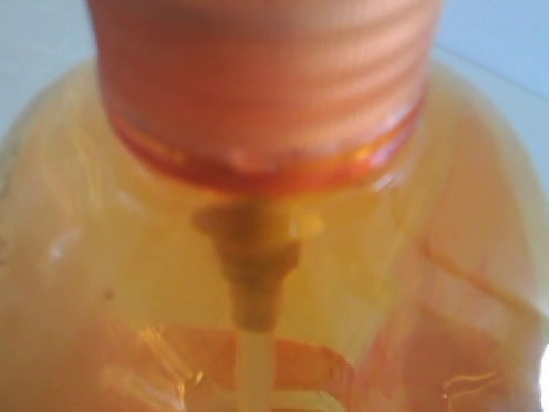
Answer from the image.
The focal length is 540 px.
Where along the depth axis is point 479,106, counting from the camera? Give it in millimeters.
about 532 mm
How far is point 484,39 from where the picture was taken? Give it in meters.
about 0.517 m
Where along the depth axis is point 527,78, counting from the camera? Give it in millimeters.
about 546 mm
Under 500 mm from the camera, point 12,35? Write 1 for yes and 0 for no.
1
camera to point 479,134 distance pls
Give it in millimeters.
about 507 mm
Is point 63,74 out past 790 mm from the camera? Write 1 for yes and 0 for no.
0
